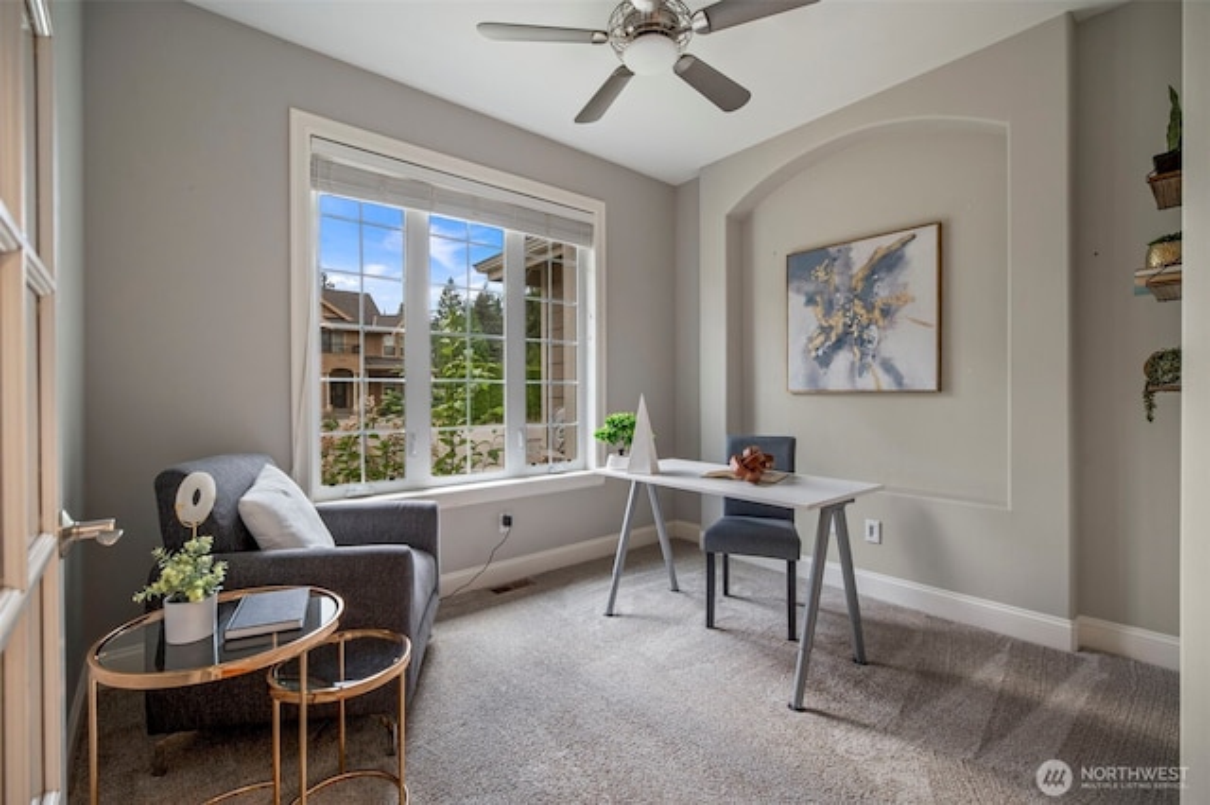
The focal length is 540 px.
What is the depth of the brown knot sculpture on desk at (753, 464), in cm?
247.9
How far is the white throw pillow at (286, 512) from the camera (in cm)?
178.2
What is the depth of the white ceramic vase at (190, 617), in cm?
125.9
